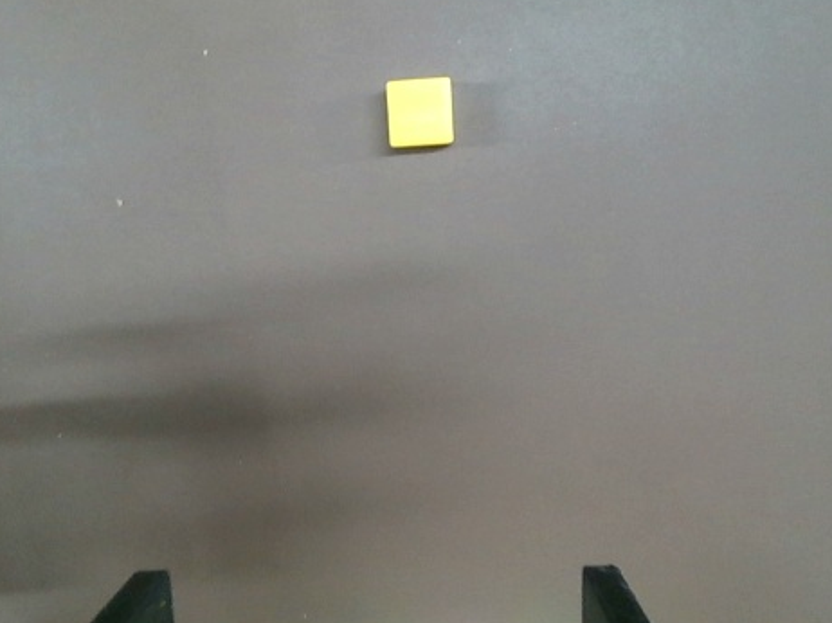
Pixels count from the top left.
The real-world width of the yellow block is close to 50 millimeters.
